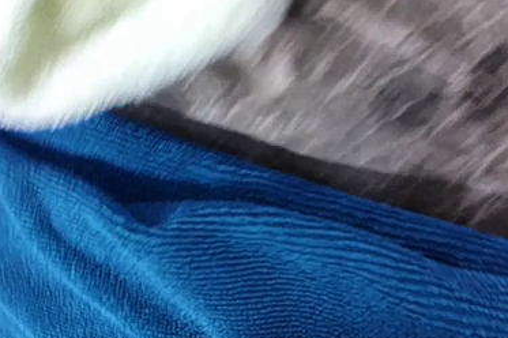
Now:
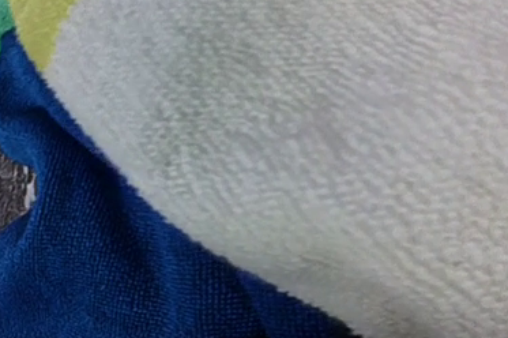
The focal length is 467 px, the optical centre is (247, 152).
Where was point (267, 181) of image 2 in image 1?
out of view
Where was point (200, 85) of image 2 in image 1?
out of view
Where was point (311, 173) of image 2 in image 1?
out of view
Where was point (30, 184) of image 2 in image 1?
out of view
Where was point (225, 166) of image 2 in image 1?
out of view
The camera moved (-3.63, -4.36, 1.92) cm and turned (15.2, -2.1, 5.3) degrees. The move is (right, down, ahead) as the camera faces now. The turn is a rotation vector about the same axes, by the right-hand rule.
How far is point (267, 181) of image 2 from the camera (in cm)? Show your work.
Same point in image 1: out of view, so can't triangulate
Estimated depth: about 6.2 cm
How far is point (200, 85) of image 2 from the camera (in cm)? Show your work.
Same point in image 1: out of view, so can't triangulate
Estimated depth: about 6.8 cm
